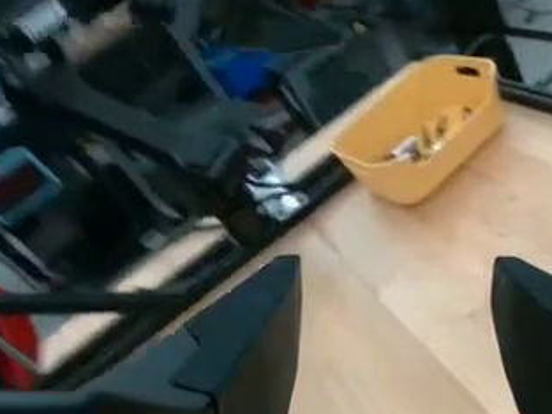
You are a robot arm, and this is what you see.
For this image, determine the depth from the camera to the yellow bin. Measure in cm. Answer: The photo places the yellow bin at a depth of 76.7 centimetres.
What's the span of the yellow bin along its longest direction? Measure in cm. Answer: At full length, the yellow bin measures close to 22.4 centimetres.
